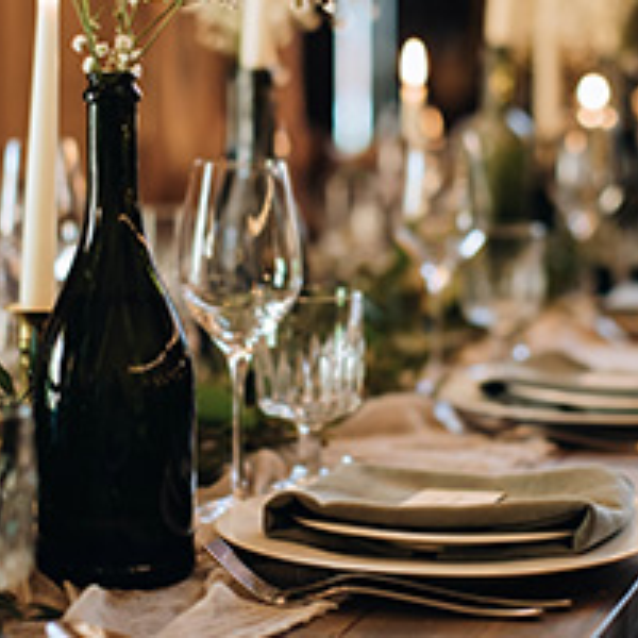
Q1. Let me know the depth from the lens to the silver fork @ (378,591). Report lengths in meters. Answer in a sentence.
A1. Seen from the camera, the silver fork @ (378,591) lies at a depth of 1.356 m.

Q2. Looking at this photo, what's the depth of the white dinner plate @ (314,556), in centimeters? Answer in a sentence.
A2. The white dinner plate @ (314,556) is at a depth of 138.9 cm.

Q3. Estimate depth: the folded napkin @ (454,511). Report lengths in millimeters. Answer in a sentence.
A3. From the viewpoint of this photo, the folded napkin @ (454,511) is 1414 mm away.

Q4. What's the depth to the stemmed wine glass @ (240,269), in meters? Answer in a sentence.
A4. The stemmed wine glass @ (240,269) is at a depth of 1.536 m.

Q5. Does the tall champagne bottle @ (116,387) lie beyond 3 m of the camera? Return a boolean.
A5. False

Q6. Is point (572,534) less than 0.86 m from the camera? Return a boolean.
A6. False

